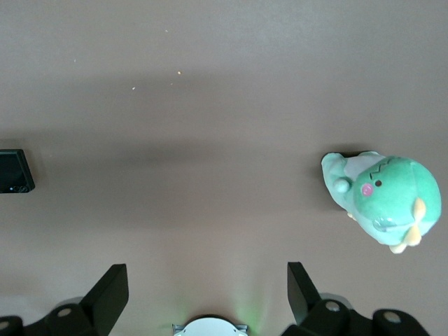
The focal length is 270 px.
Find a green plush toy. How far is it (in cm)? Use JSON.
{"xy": [389, 194], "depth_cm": 33.9}
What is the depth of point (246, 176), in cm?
51.0
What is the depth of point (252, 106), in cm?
45.8
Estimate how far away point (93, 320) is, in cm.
11.3
